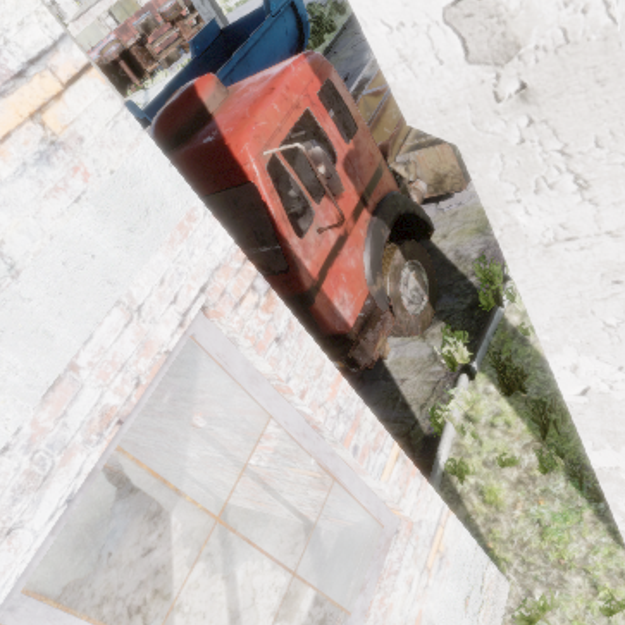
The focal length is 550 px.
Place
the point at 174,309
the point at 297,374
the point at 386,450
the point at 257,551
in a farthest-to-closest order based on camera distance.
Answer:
the point at 257,551, the point at 386,450, the point at 297,374, the point at 174,309

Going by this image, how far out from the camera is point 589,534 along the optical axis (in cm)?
470

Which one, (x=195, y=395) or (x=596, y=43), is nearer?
(x=596, y=43)

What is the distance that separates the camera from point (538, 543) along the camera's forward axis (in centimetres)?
488

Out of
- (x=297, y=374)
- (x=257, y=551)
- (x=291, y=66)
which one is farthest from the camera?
(x=291, y=66)

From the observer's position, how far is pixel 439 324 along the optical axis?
7.49 m

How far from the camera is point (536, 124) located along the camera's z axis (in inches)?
78.0

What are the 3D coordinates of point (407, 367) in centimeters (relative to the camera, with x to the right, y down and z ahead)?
(126, 75, 725)

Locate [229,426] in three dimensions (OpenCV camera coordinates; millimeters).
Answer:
(-538, 754, 3571)

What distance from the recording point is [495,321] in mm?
6846

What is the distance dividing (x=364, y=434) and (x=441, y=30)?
2095 millimetres

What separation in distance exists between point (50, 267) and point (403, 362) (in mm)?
5941

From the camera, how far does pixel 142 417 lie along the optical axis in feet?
14.1

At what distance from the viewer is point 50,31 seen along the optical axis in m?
1.91

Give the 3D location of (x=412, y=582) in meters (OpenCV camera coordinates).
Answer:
(0.66, 1.78, 3.51)

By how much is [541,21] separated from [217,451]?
3452mm

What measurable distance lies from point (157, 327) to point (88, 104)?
83 centimetres

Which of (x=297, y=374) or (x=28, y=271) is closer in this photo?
(x=28, y=271)

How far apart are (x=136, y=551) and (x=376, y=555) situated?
11.3 ft

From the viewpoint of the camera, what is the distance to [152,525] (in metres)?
5.94

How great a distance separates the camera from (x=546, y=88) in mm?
1874

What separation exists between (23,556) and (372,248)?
5.08 meters
